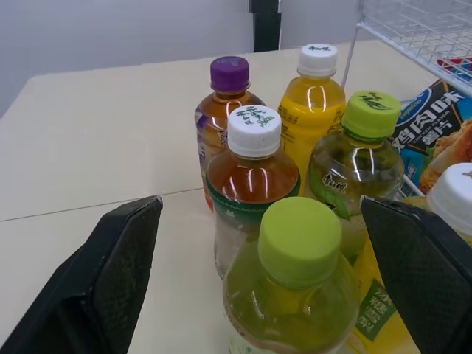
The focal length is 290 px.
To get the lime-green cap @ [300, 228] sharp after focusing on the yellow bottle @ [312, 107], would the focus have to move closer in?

Yes.

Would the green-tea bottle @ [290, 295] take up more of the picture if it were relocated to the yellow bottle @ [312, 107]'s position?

No.

